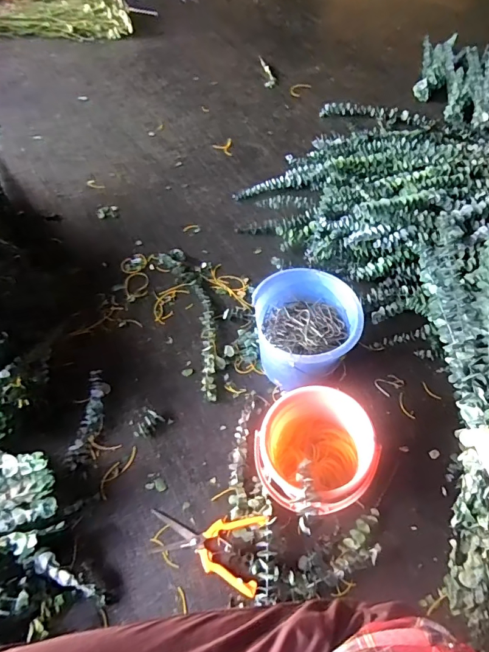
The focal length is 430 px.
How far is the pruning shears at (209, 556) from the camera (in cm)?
76.4
